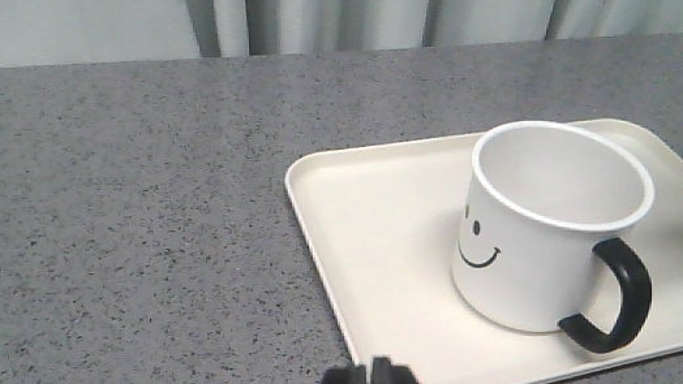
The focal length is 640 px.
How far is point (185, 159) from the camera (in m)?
0.456
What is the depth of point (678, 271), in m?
0.413
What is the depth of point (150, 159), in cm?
45.1
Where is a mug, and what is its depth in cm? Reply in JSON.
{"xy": [558, 192], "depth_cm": 37.1}
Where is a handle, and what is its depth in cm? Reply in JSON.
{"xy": [628, 268], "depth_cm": 29.4}
